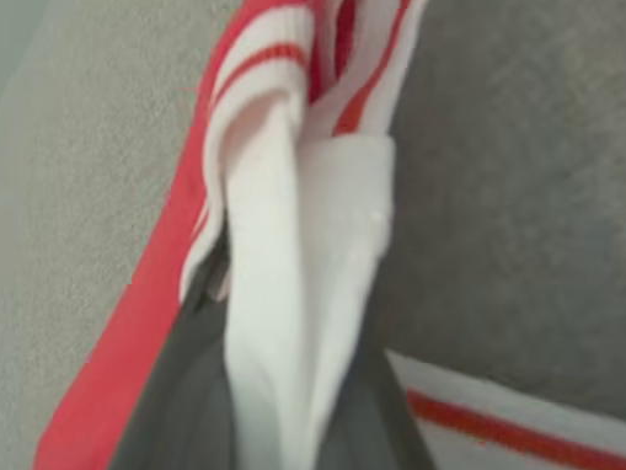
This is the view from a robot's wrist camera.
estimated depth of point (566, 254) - 10.0 cm
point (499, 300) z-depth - 10.8 cm
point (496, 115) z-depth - 10.6 cm
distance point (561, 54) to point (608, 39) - 0.7 cm
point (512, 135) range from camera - 10.4 cm
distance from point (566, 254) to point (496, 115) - 2.5 cm
